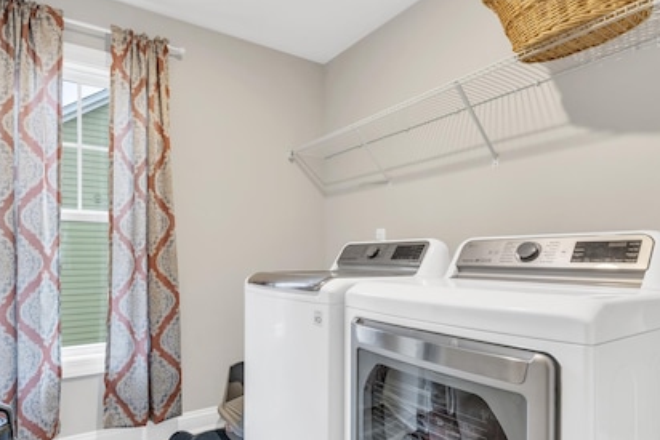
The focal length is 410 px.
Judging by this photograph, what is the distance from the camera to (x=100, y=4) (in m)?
2.24

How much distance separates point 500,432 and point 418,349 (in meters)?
0.26

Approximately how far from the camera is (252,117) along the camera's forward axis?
280 centimetres

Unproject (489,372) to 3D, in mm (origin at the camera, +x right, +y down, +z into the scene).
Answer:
(353, 350, 952)

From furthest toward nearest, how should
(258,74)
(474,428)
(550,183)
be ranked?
(258,74) → (550,183) → (474,428)

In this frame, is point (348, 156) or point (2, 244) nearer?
point (2, 244)

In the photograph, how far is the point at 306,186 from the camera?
9.98 ft

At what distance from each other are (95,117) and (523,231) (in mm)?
2355

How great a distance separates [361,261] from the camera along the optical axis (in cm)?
216

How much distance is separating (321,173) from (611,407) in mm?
2440

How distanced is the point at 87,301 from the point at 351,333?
169 cm

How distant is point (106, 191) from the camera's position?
7.48 feet

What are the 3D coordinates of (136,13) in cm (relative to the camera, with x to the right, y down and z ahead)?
(-115, -120, 237)

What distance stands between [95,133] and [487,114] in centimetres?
214

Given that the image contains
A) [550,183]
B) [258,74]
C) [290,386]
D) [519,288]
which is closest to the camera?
[519,288]

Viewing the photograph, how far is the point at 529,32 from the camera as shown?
152 cm

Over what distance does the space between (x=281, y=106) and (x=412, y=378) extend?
2248 mm

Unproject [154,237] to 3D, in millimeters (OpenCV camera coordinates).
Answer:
(-1009, 105, 2212)

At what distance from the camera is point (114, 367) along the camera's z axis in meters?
2.05

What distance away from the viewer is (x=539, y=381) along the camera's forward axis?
0.88 metres

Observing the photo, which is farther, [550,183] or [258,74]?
[258,74]

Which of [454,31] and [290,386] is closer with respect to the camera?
[290,386]

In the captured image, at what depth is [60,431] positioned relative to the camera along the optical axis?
75.4 inches
